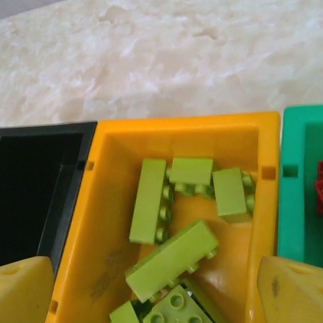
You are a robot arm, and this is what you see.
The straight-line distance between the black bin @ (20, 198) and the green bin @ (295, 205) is 242 millimeters.
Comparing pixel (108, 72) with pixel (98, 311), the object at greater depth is pixel (108, 72).
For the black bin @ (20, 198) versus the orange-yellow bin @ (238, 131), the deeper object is the black bin.
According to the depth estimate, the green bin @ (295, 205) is 125 millimeters from the camera.
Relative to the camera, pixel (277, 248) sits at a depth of 127 millimeters.
